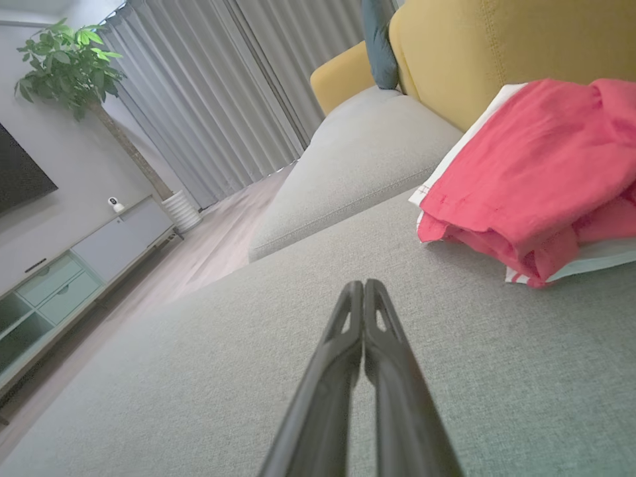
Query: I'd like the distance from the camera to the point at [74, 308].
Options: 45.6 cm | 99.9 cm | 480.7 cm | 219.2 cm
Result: 219.2 cm
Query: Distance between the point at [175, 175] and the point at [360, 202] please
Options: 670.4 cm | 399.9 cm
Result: 399.9 cm
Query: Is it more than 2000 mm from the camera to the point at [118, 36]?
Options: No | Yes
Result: Yes
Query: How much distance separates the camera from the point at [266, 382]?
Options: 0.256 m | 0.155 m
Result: 0.256 m
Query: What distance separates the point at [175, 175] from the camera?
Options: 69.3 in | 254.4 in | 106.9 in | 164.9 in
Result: 164.9 in
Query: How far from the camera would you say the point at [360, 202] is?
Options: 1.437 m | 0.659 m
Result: 0.659 m
